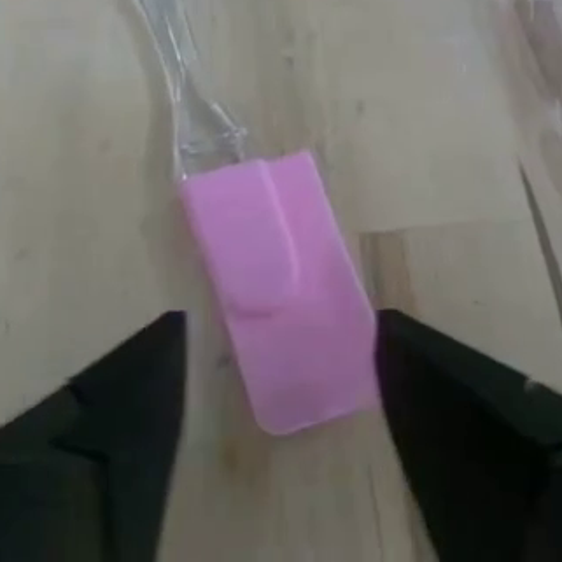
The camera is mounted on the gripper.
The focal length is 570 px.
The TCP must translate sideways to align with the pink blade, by 0.2 centimetres right.
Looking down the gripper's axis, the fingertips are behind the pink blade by 1.9 centimetres.
